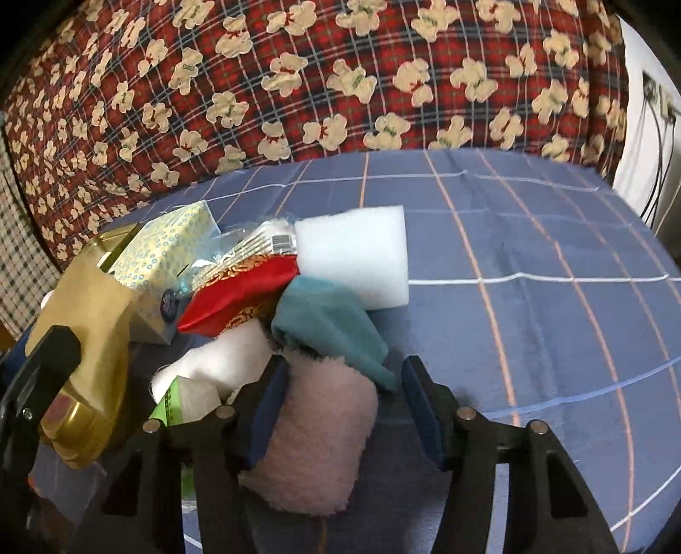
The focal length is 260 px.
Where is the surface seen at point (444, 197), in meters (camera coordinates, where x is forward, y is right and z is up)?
(0.245, 0.105, 0.099)

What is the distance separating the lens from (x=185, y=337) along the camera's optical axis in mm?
170

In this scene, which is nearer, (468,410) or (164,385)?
(468,410)

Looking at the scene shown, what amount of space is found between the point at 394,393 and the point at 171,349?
0.161m

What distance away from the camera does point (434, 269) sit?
0.582 ft

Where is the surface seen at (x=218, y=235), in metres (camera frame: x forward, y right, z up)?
(0.238, -0.126, 0.058)

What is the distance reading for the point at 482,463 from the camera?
0.051 meters

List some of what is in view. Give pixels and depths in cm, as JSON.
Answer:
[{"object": "blue checked table", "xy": [532, 298], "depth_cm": 14.5}, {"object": "pink fluffy cloth", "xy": [319, 439], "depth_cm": 8.5}]

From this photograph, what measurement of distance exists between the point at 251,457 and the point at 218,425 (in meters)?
0.015

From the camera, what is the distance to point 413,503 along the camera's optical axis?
8.6 cm

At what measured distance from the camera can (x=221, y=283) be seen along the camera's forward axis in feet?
0.416

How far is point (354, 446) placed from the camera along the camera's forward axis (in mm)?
87

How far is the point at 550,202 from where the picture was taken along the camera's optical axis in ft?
0.726

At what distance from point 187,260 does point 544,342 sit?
10.58 inches

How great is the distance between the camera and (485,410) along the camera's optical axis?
10.8 centimetres

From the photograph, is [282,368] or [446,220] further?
[446,220]

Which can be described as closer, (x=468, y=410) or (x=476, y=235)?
(x=468, y=410)

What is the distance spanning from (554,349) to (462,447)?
0.109 meters
